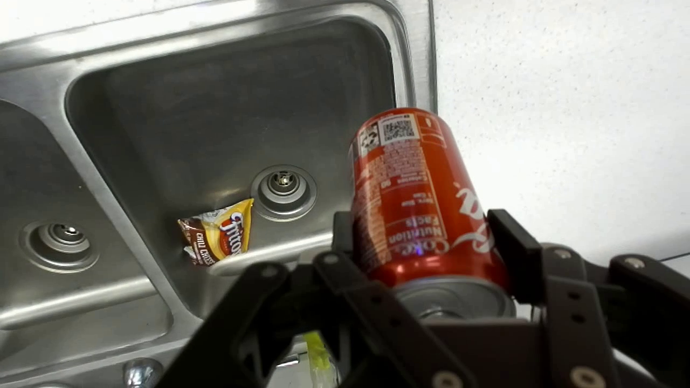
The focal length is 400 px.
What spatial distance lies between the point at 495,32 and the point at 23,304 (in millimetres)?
818

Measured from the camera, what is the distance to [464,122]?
0.512 metres

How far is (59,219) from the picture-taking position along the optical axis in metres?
0.588

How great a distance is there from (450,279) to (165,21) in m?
0.375

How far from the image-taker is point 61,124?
41.6 cm

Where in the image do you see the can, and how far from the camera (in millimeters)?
[415,199], 143 millimeters

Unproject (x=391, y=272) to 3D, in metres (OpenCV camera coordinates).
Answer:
(0.014, 0.026, 0.128)

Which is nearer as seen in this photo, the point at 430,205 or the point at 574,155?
the point at 430,205

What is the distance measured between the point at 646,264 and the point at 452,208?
5.9 cm

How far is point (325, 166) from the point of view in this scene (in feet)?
2.082

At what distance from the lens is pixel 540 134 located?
0.543m

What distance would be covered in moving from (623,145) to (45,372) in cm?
93.0

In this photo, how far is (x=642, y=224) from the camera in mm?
686

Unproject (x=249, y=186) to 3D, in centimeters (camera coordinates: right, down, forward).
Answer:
(-15.9, -1.2, 64.1)

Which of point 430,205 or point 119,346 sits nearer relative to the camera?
point 430,205

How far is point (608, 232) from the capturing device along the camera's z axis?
2.229 feet

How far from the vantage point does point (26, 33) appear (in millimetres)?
361

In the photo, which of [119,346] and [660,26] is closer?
[660,26]
